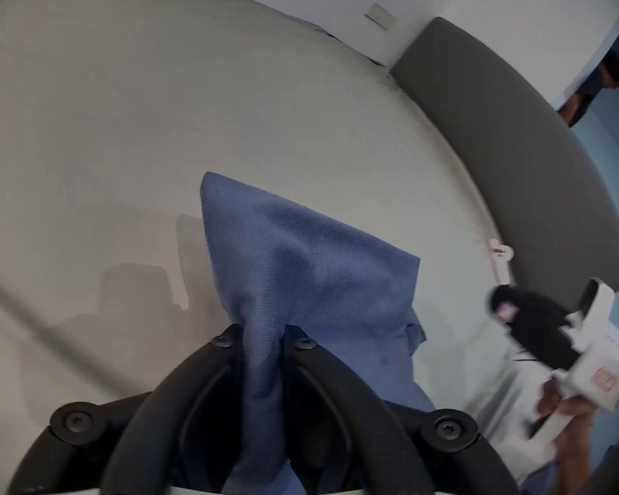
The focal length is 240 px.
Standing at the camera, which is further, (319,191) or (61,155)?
(319,191)

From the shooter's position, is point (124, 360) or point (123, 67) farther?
point (123, 67)

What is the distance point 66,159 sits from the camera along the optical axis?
12.7cm

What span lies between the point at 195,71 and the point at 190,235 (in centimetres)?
27.0

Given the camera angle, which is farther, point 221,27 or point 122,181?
point 221,27

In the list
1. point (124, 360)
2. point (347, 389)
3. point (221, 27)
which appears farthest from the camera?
point (221, 27)

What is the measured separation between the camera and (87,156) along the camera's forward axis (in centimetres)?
14.1

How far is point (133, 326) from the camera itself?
0.419ft

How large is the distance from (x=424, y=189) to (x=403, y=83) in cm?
100.5

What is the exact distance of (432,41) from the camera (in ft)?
2.89

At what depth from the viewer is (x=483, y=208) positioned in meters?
0.80

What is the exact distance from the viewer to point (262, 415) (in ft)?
0.27

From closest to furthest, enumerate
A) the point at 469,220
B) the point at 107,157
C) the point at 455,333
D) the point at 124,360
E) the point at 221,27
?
1. the point at 124,360
2. the point at 107,157
3. the point at 455,333
4. the point at 221,27
5. the point at 469,220

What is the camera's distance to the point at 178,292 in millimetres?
155

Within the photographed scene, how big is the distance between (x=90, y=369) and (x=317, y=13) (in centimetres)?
141.1

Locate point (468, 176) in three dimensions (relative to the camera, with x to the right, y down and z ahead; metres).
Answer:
(0.668, -0.267, 0.854)

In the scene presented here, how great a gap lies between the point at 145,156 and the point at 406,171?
0.48 metres

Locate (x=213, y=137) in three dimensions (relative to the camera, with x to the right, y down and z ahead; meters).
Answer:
(-0.102, -0.119, 0.232)

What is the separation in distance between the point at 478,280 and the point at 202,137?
60.7 centimetres

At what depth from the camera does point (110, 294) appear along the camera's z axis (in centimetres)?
12.5

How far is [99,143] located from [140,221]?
0.10 meters

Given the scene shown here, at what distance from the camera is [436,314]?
1.075ft

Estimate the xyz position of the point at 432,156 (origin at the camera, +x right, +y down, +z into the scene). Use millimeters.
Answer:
(396, -270, 678)
